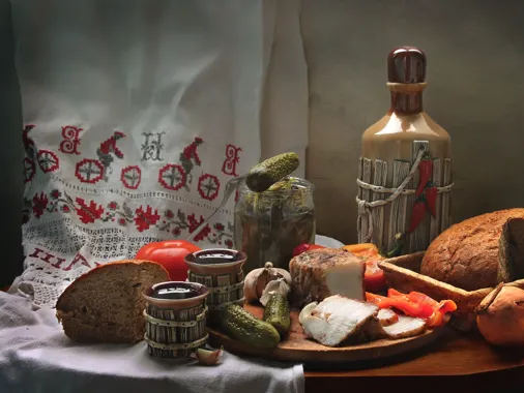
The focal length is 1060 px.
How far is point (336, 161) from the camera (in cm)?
167.0
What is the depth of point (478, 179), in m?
1.647
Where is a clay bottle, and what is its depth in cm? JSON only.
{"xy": [398, 164], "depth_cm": 141.3}
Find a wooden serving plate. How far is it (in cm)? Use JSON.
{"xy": [318, 351], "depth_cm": 118.4}
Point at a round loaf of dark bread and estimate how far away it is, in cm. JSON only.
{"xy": [483, 249], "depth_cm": 129.6}
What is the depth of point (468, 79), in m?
1.612
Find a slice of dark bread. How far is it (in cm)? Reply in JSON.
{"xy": [109, 302], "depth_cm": 123.6}
